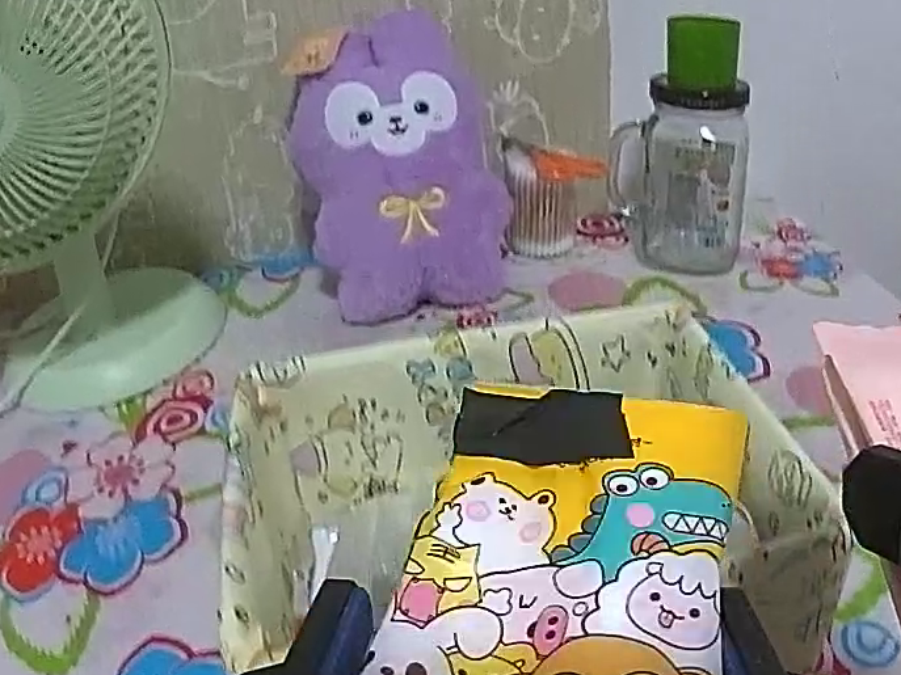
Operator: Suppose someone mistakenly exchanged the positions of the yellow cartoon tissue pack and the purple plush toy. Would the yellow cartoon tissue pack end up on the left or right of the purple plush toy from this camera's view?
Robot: Left
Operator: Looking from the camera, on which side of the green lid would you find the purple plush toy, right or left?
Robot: Left
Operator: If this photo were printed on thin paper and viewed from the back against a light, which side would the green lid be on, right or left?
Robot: Left
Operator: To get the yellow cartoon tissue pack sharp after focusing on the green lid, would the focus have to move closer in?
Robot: Yes
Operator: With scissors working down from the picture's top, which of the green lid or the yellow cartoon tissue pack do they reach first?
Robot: The green lid
